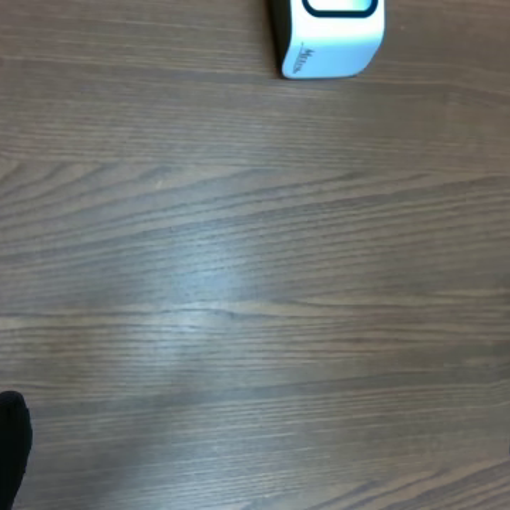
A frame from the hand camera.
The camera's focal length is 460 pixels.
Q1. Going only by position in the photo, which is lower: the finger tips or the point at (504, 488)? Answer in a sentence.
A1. In the photo, the point at (504, 488) appears lower than the finger tips.

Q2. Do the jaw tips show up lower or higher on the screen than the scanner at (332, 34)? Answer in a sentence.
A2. In the camera image, the jaw tips appear lower than the scanner at (332, 34).

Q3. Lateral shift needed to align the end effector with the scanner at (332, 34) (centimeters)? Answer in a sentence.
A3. The arm's lateral step to align the jaws with the scanner at (332, 34) is 5.8 cm right.

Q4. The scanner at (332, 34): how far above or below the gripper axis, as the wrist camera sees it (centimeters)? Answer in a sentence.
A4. Seen from the wrist camera, the scanner at (332, 34) sits off the gripper axis vertically, at 7.0 cm up.

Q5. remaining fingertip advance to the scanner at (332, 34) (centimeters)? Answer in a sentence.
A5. The gripper's remaining advance to be level with the scanner at (332, 34) is 36.8 cm.

